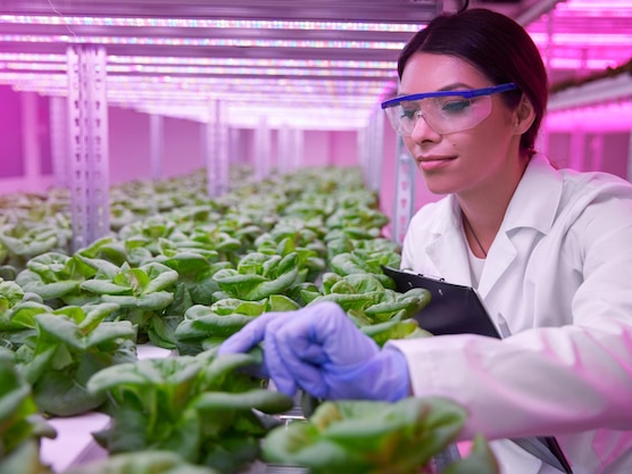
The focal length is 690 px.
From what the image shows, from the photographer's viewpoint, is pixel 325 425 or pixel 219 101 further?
pixel 219 101

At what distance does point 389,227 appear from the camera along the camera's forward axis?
5.09 metres

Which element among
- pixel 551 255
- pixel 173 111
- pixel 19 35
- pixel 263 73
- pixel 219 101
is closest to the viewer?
pixel 551 255

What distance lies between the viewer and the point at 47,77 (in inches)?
173

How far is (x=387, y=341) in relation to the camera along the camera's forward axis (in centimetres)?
144

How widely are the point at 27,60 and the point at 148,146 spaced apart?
9177 mm

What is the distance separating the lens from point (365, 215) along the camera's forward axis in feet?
13.4

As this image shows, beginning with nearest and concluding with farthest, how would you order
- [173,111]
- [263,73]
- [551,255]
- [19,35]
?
[551,255]
[19,35]
[263,73]
[173,111]

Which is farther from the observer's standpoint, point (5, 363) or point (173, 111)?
point (173, 111)

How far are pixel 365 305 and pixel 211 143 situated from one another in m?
5.31

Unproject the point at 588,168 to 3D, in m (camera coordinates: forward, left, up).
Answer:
(14.56, -5.76, 1.44)

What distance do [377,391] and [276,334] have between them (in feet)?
0.69

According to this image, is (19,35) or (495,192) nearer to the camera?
(495,192)

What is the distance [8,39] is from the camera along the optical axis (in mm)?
2741

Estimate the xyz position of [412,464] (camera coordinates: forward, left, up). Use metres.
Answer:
(1.01, -0.14, -0.33)

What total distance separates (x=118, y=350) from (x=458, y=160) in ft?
3.32

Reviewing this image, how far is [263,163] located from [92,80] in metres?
7.72

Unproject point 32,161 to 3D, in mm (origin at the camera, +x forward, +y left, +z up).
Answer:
(8753, 3574, 946)

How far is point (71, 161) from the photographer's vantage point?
3207 mm

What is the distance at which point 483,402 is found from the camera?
124cm

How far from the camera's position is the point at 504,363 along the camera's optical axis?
129 cm

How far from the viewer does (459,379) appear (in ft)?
4.09

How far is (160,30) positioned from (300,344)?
5.35 ft
